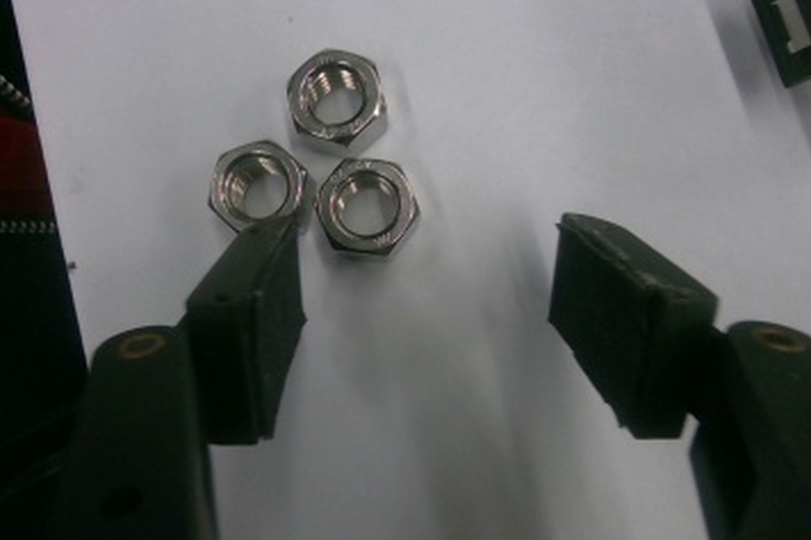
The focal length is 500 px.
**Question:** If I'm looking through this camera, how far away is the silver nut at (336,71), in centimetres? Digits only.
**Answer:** 11.1

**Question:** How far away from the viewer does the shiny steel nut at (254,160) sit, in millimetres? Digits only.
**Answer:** 111

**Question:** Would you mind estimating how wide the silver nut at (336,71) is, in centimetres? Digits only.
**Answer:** 2.1

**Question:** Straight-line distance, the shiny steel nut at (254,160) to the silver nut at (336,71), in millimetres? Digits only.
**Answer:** 27

